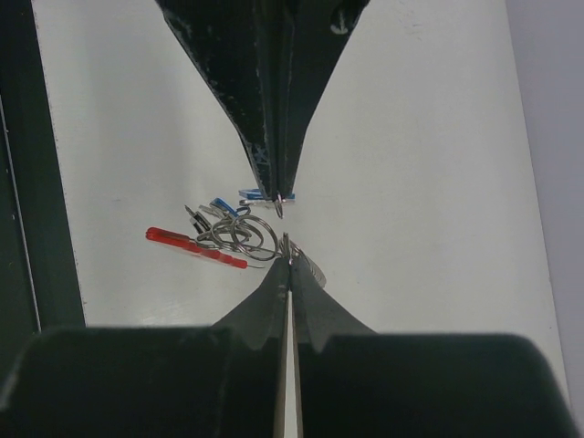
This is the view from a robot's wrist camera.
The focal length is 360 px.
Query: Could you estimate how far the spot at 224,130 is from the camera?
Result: approx. 38.5cm
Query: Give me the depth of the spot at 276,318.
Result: approx. 8.4cm
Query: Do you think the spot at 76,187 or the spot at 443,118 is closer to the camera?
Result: the spot at 76,187
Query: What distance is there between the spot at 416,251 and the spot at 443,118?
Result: approx. 20.8cm
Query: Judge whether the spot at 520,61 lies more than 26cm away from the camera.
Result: yes
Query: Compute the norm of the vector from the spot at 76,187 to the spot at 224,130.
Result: approx. 15.4cm
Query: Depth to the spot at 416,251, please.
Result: approx. 49.2cm
